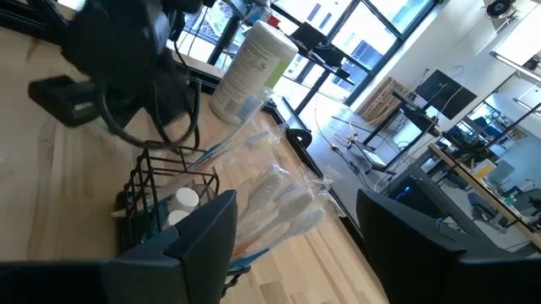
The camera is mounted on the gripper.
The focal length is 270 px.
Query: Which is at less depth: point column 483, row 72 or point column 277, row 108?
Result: Comparing how far point column 483, row 72 and point column 277, row 108 are from the camera, the nearer is point column 277, row 108.
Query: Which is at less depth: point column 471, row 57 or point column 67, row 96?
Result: Comparing how far point column 471, row 57 and point column 67, row 96 are from the camera, the nearer is point column 67, row 96.
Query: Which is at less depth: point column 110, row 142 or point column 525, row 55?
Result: Comparing how far point column 110, row 142 and point column 525, row 55 are from the camera, the nearer is point column 110, row 142.
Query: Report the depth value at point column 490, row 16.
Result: Along the camera's viewing axis, point column 490, row 16 is 430 cm out.
